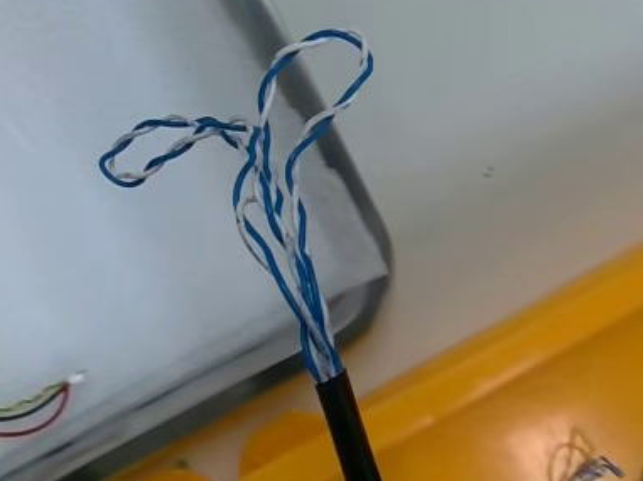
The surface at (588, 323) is 0.065 m above the table.
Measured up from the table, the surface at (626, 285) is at 0.065 m.
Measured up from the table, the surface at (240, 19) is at 0.000 m.
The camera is 0.291 m above the table.
